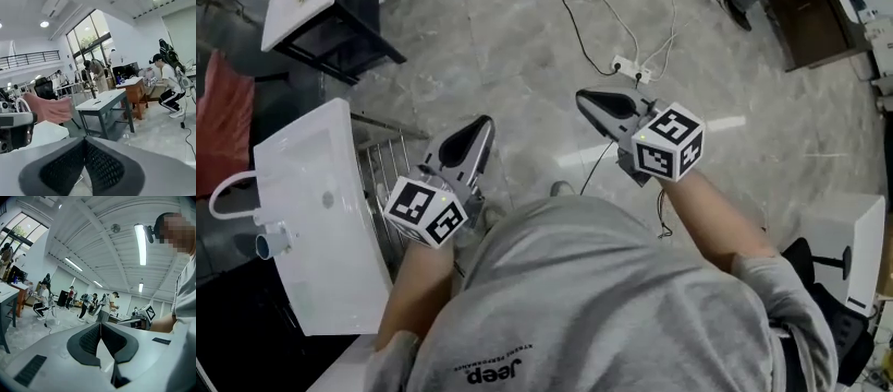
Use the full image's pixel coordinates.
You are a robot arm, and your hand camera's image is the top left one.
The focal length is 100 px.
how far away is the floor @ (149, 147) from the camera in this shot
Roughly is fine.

129 centimetres

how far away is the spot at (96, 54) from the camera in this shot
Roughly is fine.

564 centimetres

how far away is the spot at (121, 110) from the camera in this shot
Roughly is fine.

167 centimetres

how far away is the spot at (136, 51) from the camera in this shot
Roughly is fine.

407 centimetres

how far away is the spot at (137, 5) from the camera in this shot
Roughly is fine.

254 centimetres

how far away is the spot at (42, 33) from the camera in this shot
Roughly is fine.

576 centimetres

